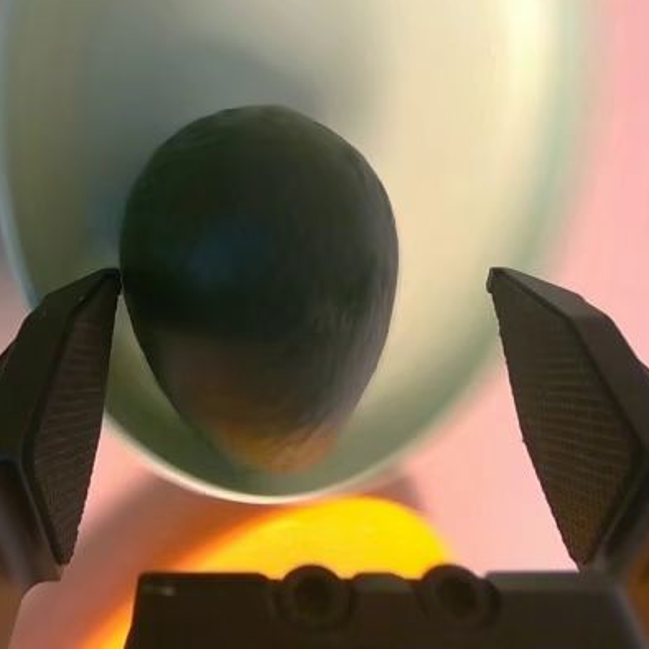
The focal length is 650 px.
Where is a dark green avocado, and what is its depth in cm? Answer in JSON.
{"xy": [259, 280], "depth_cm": 10.6}
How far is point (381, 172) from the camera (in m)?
0.179
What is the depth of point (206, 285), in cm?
10.7
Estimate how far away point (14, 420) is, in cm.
8.4
